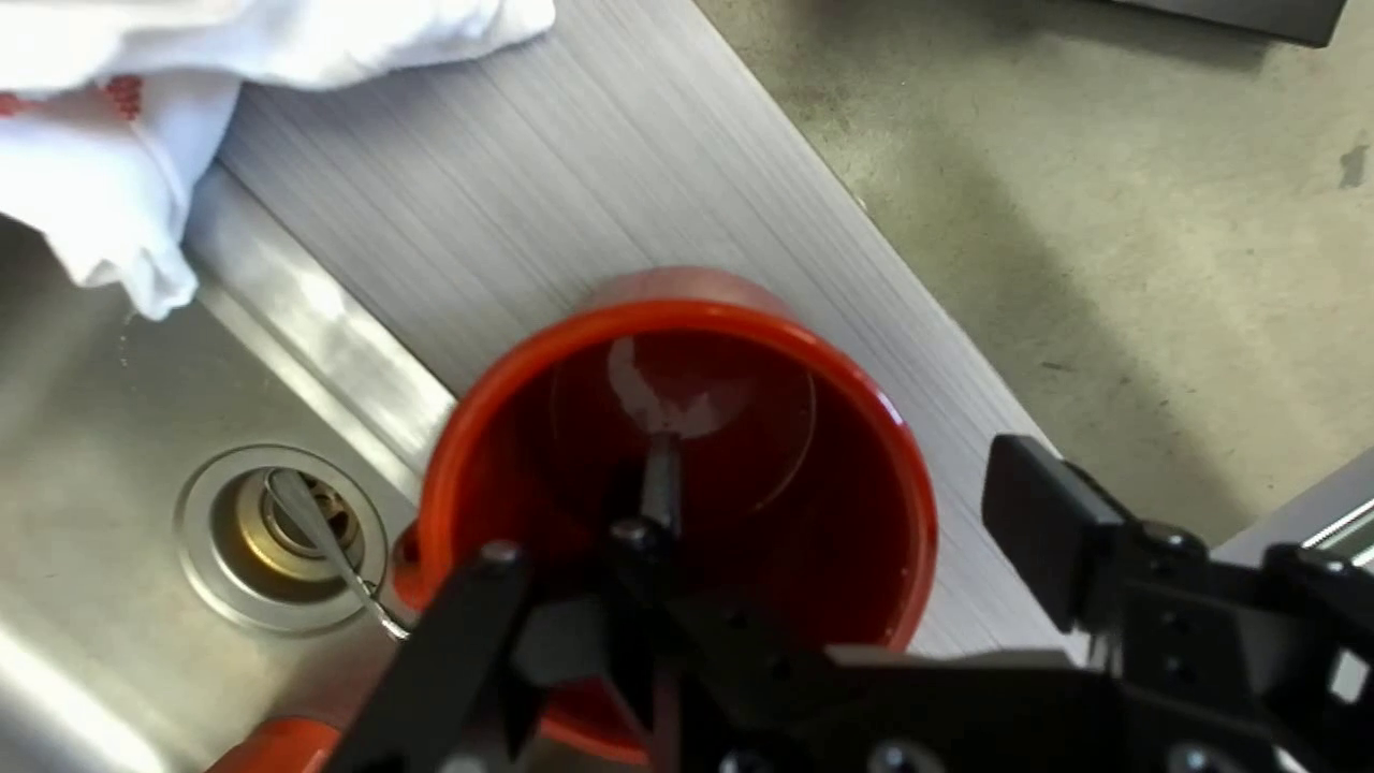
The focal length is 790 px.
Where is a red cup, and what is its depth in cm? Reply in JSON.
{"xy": [684, 358], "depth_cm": 20.1}
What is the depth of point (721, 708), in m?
0.087
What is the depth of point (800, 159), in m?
0.191
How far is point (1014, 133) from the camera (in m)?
1.076
